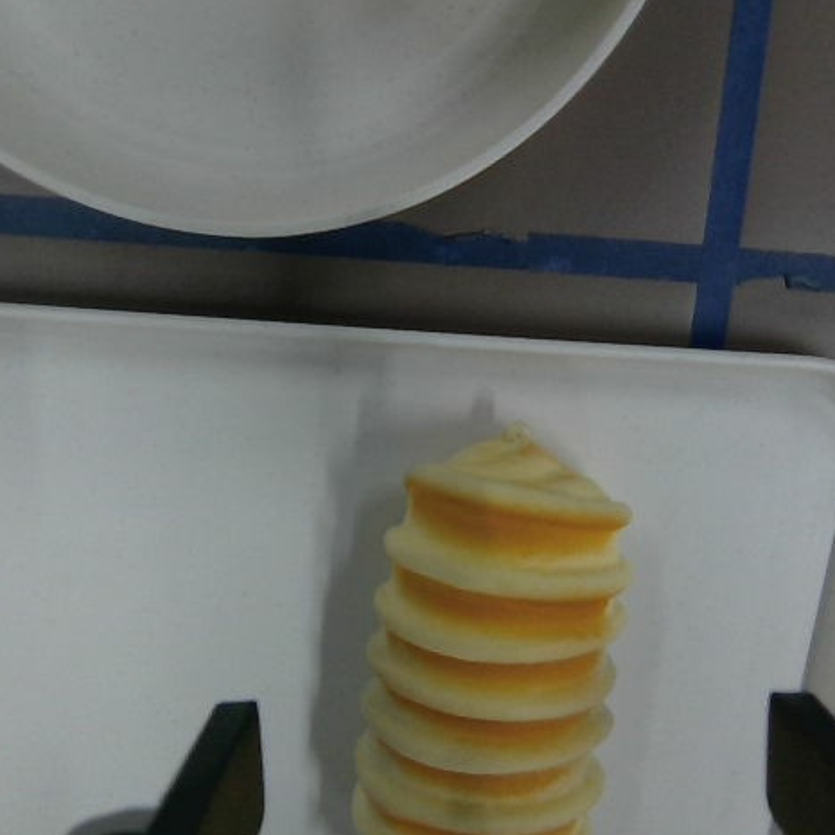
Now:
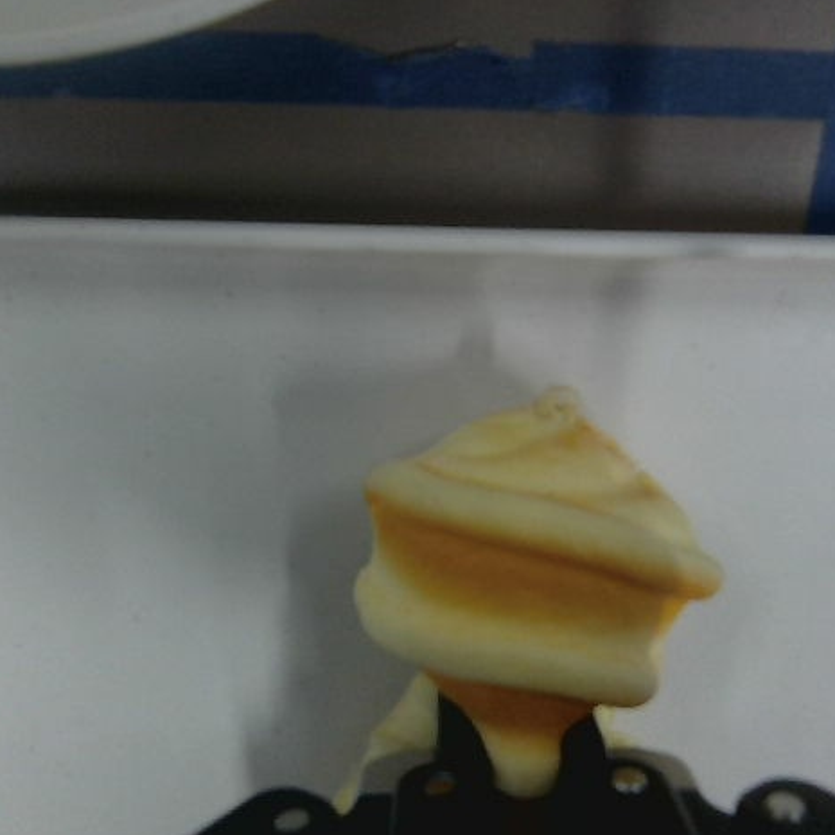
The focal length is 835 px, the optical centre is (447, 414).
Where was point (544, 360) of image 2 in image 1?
[530, 420]
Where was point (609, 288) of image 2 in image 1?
[571, 376]
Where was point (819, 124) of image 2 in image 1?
[695, 285]
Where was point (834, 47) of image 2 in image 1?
[701, 242]
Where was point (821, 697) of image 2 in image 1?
[717, 671]
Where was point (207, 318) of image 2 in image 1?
[321, 385]
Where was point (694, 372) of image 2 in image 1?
[623, 432]
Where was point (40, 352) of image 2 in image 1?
[212, 403]
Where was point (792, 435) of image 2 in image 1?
[688, 476]
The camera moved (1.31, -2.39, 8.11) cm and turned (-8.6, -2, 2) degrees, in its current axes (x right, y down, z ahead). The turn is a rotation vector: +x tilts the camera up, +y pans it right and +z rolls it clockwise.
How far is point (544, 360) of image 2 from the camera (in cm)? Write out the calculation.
Match in image 1: (530, 420)
Lens distortion: small
With the camera's turn undone = (530, 420) rotated by (8.6, 2, -2) degrees = (559, 290)
Disparity in y = 290 − 360 = -70 px
Pixels from centre = 290 − 414 = -124 px
Depth = (focal length × move down − pixels from centre × move ahead) ÷ disparity = (835 × (-2.39) − (-124) × 8.11) ÷ (-70) = (-1995.65 − (-1005.64)) ÷ (-70) = -990.01 ÷ (-70) = 14.1 cm
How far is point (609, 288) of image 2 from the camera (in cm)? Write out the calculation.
Match in image 1: (571, 376)
Lens distortion: small
With the camera's turn undone = (571, 376) rotated by (8.6, 2, -2) degrees = (600, 243)
Disparity in y = 243 − 288 = -45 px
Pixels from centre = 243 − 414 = -171 px
Depth = (focal length × move down − pixels from centre × move ahead) ÷ disparity = (835 × (-2.39) − (-171) × 8.11) ÷ (-45) = (-1995.65 − (-1386.81)) ÷ (-45) = -608.84 ÷ (-45) = 13.5 cm
